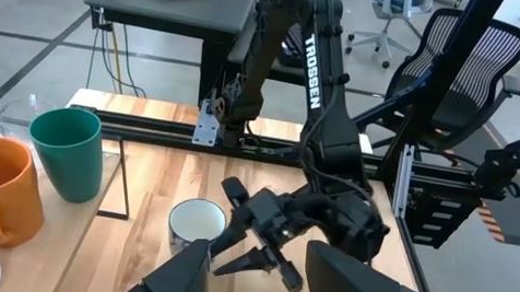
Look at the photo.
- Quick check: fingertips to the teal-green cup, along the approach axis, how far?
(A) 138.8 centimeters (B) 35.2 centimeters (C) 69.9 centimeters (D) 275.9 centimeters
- B
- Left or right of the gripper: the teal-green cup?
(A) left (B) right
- A
